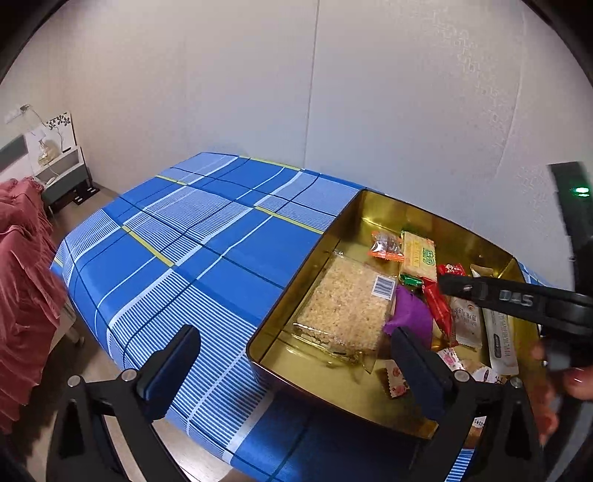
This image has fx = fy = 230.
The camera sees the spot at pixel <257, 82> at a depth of 388 mm.
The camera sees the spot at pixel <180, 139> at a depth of 592 mm.
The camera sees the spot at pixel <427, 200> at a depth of 387 mm.
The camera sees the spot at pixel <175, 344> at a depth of 83 mm.
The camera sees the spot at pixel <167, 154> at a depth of 665 mm.
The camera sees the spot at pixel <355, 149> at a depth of 401 mm.
